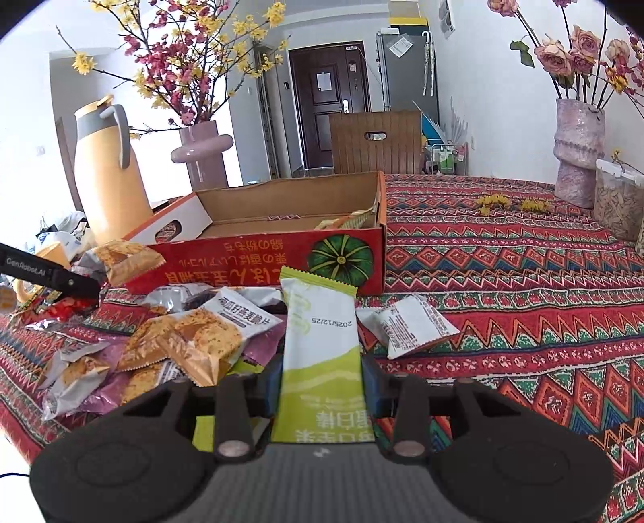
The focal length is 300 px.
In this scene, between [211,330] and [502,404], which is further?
[211,330]

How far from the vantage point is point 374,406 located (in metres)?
0.10

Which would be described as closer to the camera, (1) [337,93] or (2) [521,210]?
(2) [521,210]

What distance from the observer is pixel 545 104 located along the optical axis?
2.204 ft

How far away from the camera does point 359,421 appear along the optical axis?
0.364 ft

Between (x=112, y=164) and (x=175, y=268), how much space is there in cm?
31.9

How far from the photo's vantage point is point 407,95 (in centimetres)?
249.1

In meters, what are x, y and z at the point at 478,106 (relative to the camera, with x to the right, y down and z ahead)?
(0.929, -1.098, 1.356)

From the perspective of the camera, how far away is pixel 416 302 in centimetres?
23.1

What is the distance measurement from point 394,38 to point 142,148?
2.88m

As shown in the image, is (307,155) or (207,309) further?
(307,155)

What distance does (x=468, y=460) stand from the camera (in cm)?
4.8

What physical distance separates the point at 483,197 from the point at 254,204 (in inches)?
17.12

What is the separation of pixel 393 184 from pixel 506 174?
3.150 feet

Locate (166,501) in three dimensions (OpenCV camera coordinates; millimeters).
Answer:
(-27, 36, 37)

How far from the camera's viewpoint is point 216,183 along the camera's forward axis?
622 mm

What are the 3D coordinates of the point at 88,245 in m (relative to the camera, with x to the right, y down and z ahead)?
(-0.539, -0.104, 0.527)

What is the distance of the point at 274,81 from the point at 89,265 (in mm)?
4217

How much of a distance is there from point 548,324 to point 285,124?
14.050ft

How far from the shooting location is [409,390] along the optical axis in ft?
0.28

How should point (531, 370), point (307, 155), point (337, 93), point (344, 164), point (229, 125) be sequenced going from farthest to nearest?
point (307, 155)
point (337, 93)
point (229, 125)
point (344, 164)
point (531, 370)

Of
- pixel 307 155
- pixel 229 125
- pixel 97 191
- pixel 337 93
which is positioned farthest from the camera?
pixel 307 155

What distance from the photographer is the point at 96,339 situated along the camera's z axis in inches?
10.59
